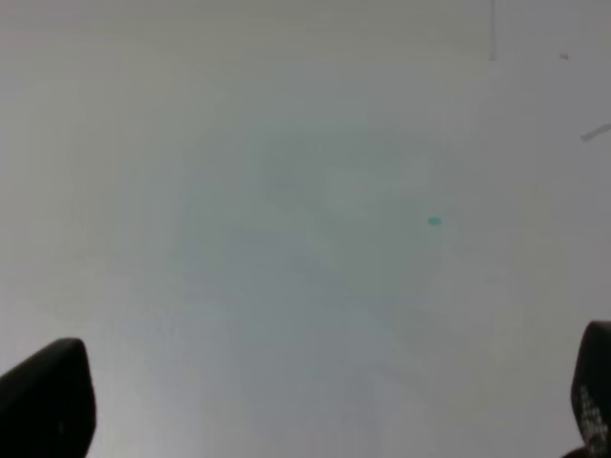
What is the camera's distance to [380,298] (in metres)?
0.393

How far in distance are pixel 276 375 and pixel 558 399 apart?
173 millimetres

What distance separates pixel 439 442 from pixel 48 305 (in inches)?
10.45

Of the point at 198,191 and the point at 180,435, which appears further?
the point at 198,191

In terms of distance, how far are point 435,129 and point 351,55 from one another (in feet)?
0.350

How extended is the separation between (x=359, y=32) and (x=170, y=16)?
176 mm

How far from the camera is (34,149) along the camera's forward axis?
1.519 ft

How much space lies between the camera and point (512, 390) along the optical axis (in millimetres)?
359

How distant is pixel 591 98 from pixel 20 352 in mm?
471

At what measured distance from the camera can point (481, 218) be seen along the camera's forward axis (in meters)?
0.425

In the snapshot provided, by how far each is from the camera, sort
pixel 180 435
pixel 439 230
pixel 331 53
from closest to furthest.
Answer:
pixel 180 435 → pixel 439 230 → pixel 331 53

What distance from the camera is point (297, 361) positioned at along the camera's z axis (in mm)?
370

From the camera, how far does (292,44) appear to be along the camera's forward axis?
52.4 cm

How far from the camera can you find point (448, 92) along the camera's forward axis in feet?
1.612

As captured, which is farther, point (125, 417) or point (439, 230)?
point (439, 230)

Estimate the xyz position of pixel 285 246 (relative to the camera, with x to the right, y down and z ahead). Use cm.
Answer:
(-1.4, 1.4, 41.4)

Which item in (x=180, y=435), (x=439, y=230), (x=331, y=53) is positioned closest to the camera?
(x=180, y=435)

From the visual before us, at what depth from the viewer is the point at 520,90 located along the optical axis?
49.1 cm

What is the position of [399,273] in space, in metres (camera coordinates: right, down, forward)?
(0.066, 0.032, 0.403)

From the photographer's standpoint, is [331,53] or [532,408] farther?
[331,53]

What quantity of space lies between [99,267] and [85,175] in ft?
0.276

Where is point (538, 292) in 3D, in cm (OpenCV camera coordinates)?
(15.7, 4.4, 39.3)

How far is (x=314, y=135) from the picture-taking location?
46.9 cm
